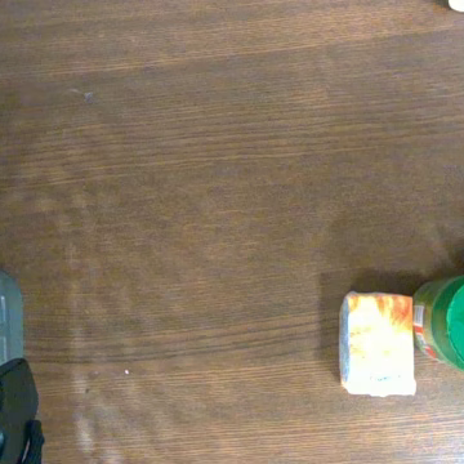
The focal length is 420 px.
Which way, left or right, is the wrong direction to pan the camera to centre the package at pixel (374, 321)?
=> Left
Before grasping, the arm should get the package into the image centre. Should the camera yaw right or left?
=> Right
